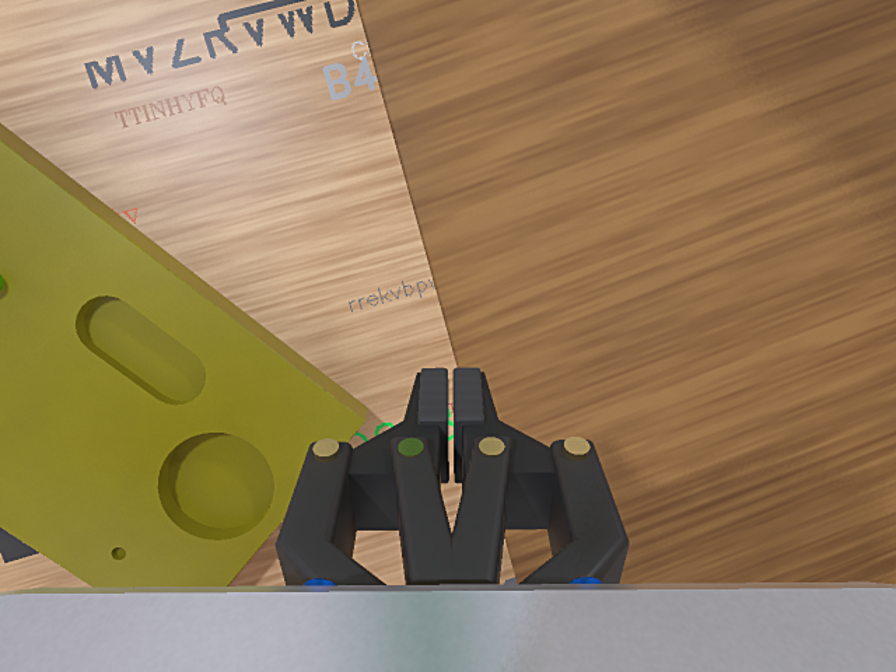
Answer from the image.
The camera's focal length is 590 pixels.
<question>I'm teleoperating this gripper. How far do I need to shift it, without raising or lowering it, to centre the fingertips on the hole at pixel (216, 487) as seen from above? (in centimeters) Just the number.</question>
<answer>11</answer>
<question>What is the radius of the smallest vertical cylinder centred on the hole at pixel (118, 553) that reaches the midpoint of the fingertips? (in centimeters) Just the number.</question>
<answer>17</answer>
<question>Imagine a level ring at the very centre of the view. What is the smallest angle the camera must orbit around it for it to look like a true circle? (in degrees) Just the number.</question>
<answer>10</answer>
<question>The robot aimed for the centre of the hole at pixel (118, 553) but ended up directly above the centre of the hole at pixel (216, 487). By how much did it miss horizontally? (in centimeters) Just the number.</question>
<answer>5</answer>
